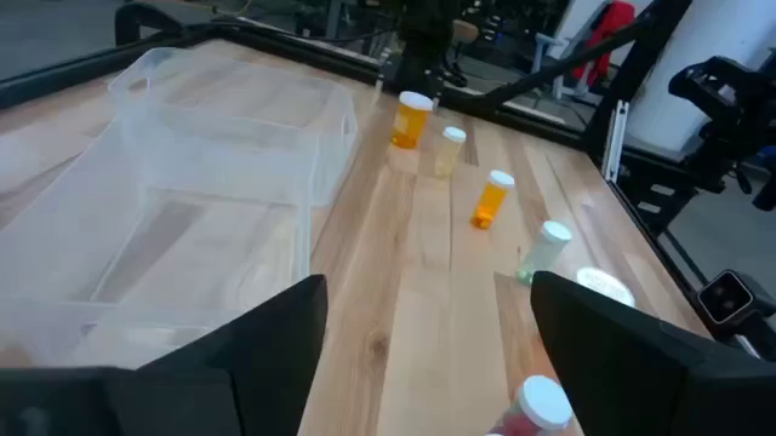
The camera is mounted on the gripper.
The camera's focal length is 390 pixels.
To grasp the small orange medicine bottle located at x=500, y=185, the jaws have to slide right.
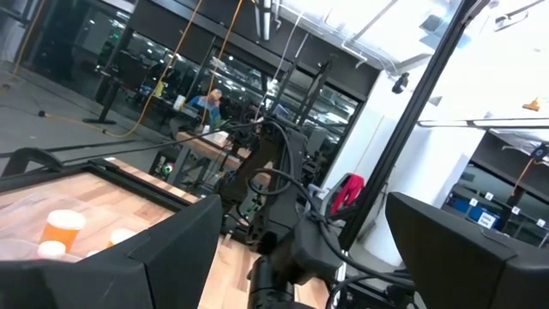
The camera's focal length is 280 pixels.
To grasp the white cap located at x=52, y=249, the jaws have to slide left.
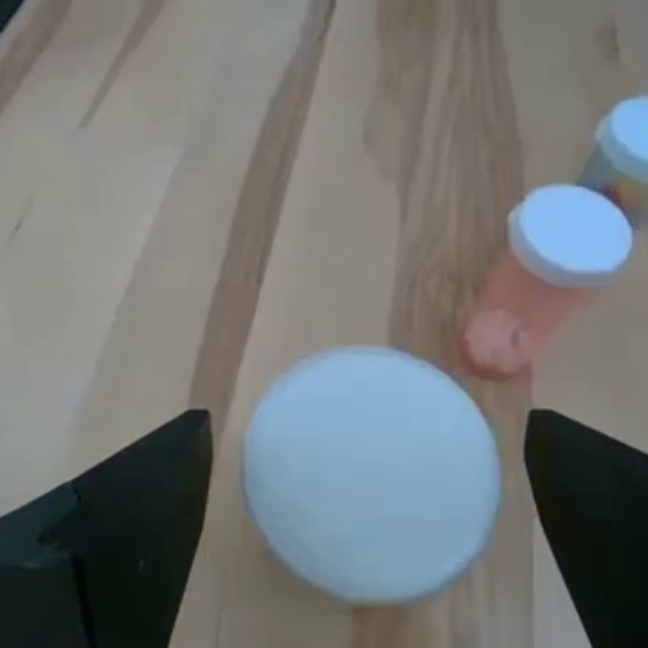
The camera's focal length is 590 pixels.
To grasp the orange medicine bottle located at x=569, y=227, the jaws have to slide right.
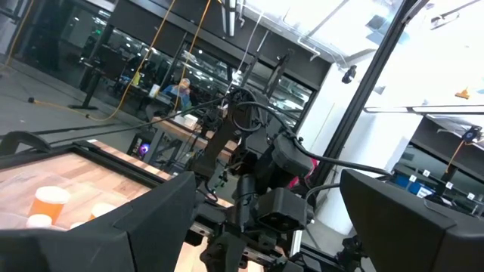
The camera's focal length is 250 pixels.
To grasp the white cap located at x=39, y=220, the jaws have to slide left.
